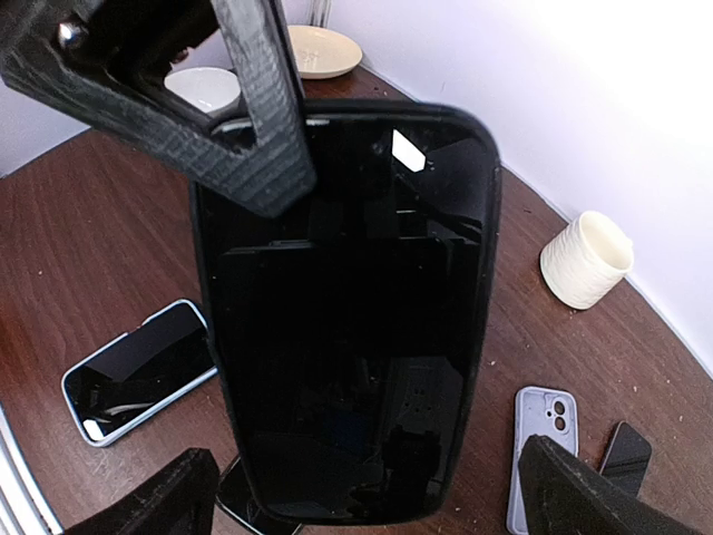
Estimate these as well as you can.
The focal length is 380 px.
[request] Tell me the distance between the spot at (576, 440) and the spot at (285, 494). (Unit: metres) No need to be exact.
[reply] 0.34 metres
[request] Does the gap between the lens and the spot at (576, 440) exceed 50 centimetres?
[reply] no
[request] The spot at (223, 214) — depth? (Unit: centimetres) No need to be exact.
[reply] 8 centimetres
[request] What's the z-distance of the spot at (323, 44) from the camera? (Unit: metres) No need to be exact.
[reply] 0.63 metres
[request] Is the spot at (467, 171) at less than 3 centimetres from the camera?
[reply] no
